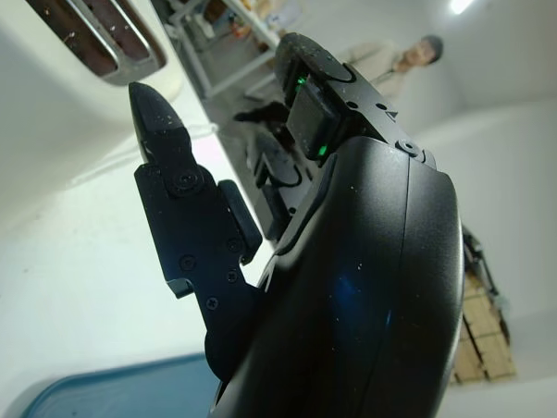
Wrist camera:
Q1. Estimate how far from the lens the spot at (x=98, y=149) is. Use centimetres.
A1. Maybe 14.1 centimetres.

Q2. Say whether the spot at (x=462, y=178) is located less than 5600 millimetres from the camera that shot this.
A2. yes

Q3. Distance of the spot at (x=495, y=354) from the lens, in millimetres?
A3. About 2614 millimetres.

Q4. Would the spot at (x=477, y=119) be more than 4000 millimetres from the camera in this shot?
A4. no

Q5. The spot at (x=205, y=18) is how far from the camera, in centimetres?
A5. That's 256.1 centimetres.

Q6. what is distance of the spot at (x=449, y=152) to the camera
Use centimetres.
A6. The depth is 290.3 centimetres.

